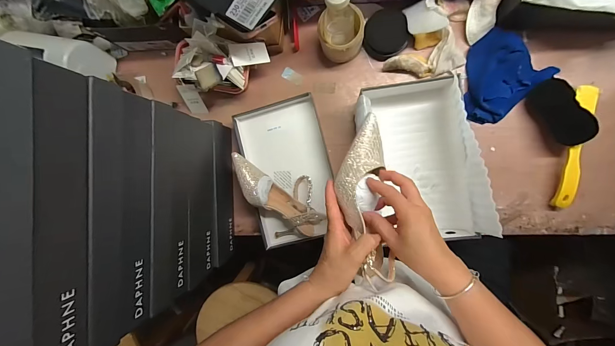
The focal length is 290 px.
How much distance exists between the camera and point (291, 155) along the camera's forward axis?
0.646m

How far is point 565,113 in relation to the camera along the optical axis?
53.2 centimetres

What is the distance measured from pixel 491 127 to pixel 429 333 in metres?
0.468

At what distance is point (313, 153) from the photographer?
636mm

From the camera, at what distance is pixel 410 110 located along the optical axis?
1.956 feet

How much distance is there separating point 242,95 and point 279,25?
6.80 inches

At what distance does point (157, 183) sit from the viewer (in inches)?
15.76

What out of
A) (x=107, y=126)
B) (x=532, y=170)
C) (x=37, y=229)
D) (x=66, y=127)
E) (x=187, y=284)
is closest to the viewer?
(x=37, y=229)

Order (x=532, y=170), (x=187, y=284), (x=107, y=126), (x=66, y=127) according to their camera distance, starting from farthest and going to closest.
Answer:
(x=532, y=170) → (x=187, y=284) → (x=107, y=126) → (x=66, y=127)

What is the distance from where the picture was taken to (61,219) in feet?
0.867

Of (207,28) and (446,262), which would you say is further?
(207,28)

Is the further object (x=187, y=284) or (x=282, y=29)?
(x=282, y=29)

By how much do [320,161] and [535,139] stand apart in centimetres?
43.5

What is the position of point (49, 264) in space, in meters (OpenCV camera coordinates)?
(-0.228, 0.081, 0.253)

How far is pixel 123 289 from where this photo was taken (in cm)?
34.0

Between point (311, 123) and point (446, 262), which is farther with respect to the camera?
point (311, 123)

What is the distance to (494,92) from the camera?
0.557m

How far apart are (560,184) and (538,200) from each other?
0.048m

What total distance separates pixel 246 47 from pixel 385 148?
350 mm

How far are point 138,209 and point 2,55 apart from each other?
0.199 meters

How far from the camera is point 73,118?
10.88 inches

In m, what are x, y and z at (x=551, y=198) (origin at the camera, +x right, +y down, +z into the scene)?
(0.472, 0.050, 0.553)

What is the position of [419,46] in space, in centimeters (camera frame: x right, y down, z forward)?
(23.4, -26.4, 59.7)
